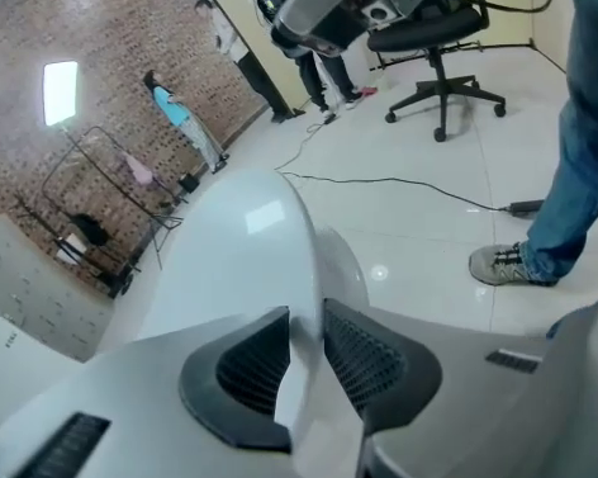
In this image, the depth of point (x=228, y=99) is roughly 2.65 m.
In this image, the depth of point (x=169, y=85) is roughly 1.93 m.
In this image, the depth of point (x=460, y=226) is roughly 0.50 m.
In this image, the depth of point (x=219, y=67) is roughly 2.36 m.
